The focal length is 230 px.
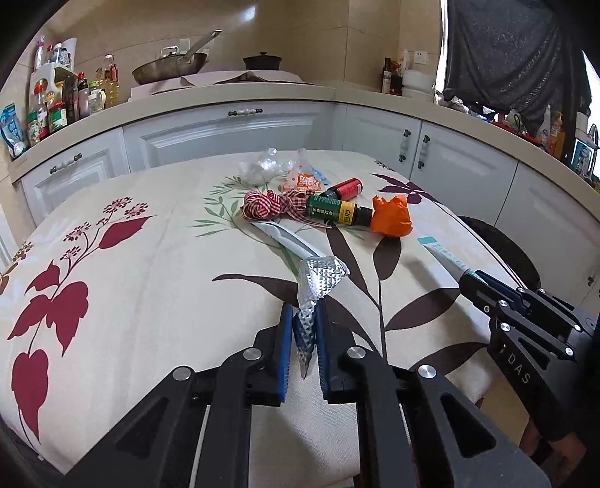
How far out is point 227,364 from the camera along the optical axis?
2.63 inches

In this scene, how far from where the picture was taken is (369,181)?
13.95 inches

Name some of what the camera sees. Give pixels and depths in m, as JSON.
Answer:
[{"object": "leaf-printed tablecloth", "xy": [150, 270], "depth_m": 0.171}]

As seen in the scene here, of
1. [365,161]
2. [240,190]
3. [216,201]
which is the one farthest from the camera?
[365,161]

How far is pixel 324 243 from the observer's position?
0.705 feet

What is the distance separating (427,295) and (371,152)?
30.74 inches

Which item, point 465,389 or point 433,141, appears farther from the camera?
point 433,141

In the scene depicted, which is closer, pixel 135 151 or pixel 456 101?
pixel 135 151

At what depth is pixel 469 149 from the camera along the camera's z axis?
19.82 inches

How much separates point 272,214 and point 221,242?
0.195 feet

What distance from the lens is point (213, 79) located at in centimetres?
55.0

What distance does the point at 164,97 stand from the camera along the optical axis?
44.2cm

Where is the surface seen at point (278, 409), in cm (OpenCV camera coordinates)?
(-1.3, 8.2, 10.0)

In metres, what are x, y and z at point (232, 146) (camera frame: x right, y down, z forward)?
(-0.237, -0.352, 0.687)

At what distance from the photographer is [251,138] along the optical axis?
0.71 m

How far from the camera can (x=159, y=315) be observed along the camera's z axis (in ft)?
0.45

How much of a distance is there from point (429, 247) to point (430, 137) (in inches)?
24.42

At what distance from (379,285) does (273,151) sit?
0.817ft
